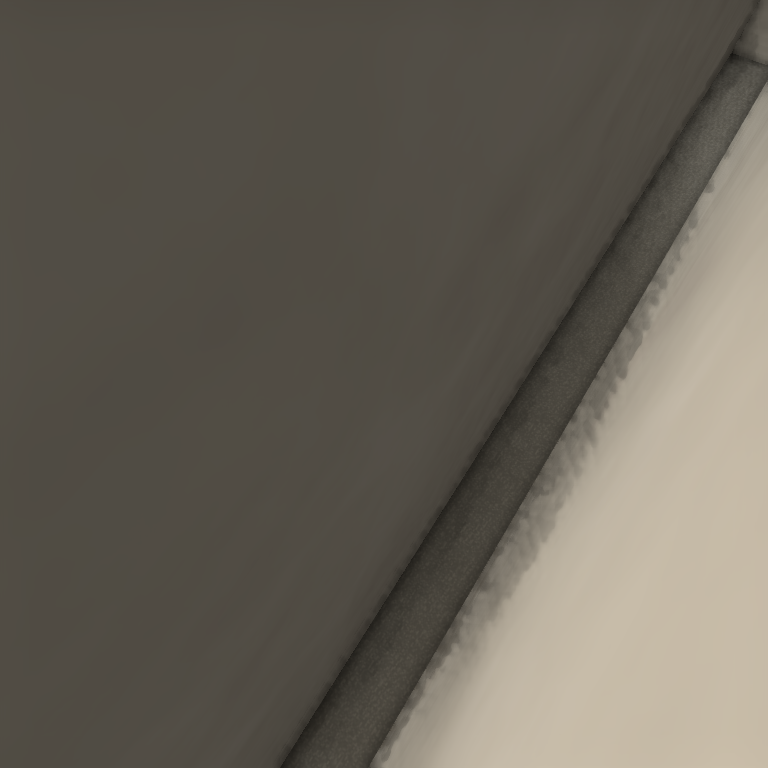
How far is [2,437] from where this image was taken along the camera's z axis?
199 millimetres

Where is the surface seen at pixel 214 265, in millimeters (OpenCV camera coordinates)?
(-72, -51, 250)

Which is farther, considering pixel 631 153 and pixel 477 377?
pixel 631 153

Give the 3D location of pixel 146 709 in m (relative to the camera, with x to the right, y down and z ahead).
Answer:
(-0.186, 0.255, 0.459)

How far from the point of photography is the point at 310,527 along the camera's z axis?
23.71 inches

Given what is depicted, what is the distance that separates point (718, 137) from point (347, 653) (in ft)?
8.275

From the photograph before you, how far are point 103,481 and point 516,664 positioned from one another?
0.749 ft

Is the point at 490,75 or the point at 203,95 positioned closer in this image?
the point at 203,95

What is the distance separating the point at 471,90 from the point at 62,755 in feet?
1.647

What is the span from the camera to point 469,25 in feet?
1.113

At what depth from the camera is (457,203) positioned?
1.577 ft

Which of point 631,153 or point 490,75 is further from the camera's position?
point 631,153

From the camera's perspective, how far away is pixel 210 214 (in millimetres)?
232

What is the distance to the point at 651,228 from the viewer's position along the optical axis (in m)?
2.321

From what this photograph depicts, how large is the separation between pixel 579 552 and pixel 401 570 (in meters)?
1.476

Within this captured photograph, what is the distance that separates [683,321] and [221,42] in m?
0.409

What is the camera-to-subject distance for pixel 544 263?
1061 millimetres

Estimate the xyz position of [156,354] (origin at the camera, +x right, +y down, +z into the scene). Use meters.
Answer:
(-0.096, -0.012, 0.247)

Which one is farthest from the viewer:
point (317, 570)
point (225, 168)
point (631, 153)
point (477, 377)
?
point (631, 153)

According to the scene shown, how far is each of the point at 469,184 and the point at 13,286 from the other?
1.253 feet

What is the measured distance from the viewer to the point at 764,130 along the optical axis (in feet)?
2.811

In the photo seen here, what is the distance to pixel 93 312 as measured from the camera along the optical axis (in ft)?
0.675

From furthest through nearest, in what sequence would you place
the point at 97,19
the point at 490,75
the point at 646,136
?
the point at 646,136
the point at 490,75
the point at 97,19
